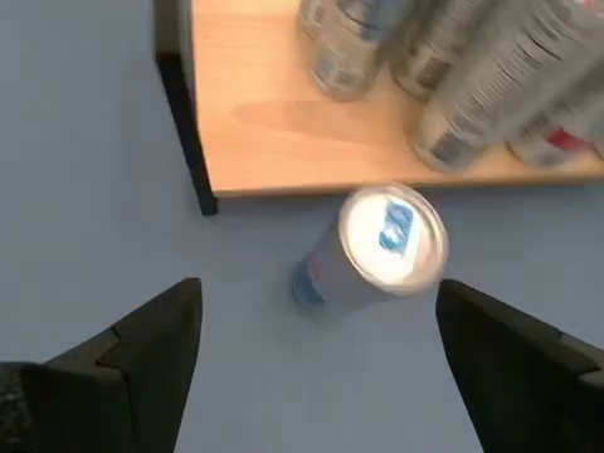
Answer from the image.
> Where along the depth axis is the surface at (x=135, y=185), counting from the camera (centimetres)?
The distance from the camera to the surface at (x=135, y=185) is 31.4 centimeters.
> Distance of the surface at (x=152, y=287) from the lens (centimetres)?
From the lens, the surface at (x=152, y=287) is about 29.4 centimeters away.
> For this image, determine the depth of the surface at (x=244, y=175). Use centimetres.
From the look of it, the surface at (x=244, y=175) is 28.6 centimeters from the camera.
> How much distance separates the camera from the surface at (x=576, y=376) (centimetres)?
The distance between the lens and the surface at (x=576, y=376) is 6.4 centimeters.
